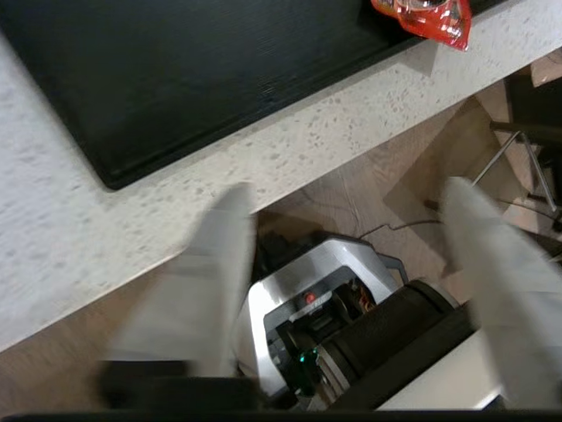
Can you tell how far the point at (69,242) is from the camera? Its depth is about 20.2 centimetres.
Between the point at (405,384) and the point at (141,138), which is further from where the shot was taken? Looks like the point at (405,384).
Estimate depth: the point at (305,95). Estimated at 21.5 centimetres.
